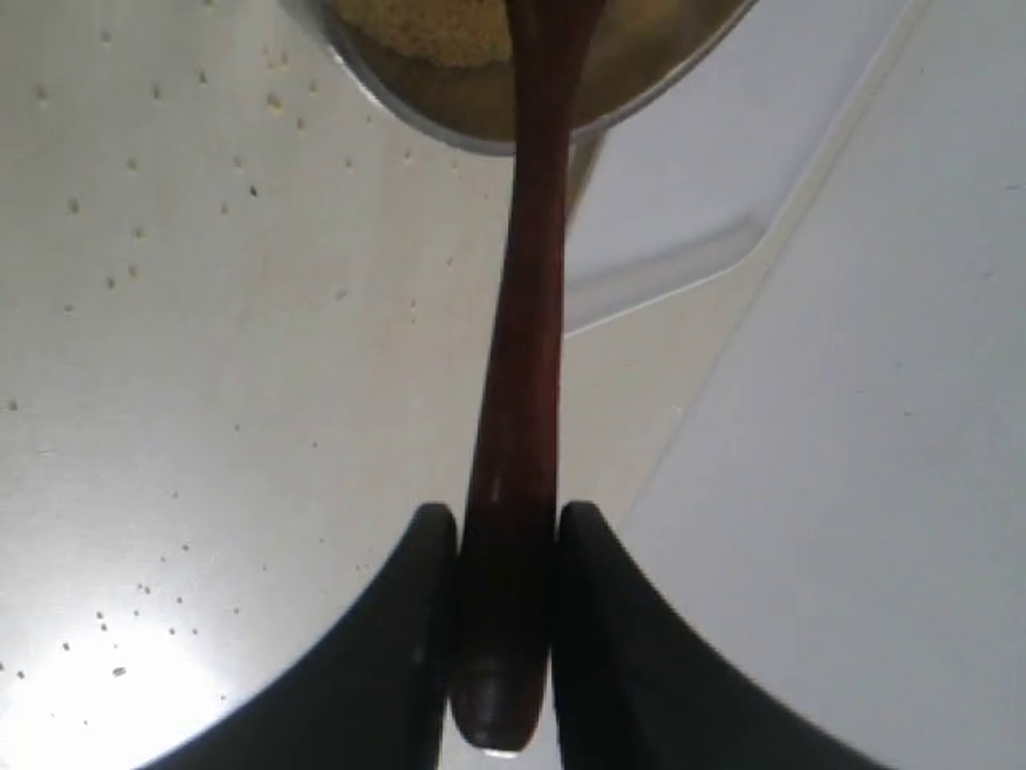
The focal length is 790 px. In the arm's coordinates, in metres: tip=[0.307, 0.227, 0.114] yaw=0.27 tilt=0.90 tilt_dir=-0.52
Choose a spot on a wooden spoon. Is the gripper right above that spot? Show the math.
Wooden spoon: pixel (504, 605)
Where the gripper would land: (126, 140)
Gap right in the image ≈ -0.008 m (as if seen from straight overhead; perspective puts the point's pixel right of the landing spot)
Gap up in the image ≈ 0.013 m (as if seen from straight overhead; perspective puts the point's pixel below the landing spot)
Image right, in the arm's axes = (cos(yaw), sin(yaw)) = (cos(0.27), sin(0.27)) = (0.964, 0.267)
Image up, in the arm's axes = (-sin(yaw), cos(yaw)) = (-0.267, 0.964)
Move = gap right × image right + gap up × image up = -0.008 × (0.964, 0.267) + 0.013 × (-0.267, 0.964) = (-0.011, 0.010) m
Goal = tip + move = (0.307, 0.227) + (-0.011, 0.010) = (0.296, 0.237) m
Distance to move = √((-0.011)² + 0.010²) = 0.015 m
Lined up (within 0.02 m)? 0.015 < 0.02, so yes
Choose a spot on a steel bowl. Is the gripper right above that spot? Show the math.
Steel bowl: pixel (646, 44)
Where the gripper would land: (126, 140)
Gap right in the image ≈ 0.097 m
Gap up in the image ≈ 0.015 m
Image right, in the arm's axes = (cos(yaw), sin(yaw)) = (cos(0.27), sin(0.27)) = (0.964, 0.267)
Image up, in the arm's axes = (-sin(yaw), cos(yaw)) = (-0.267, 0.964)
Move = gap right × image right + gap up × image up = 0.097 × (0.964, 0.267) + 0.015 × (-0.267, 0.964) = (0.090, 0.040) m
Goal = tip + move = (0.307, 0.227) + (0.090, 0.040) = (0.397, 0.267) m
Distance to move = √(0.090² + 0.040²) = 0.098 m
Lined up (within 0.02 m)? 0.098 ≥ 0.02, so no
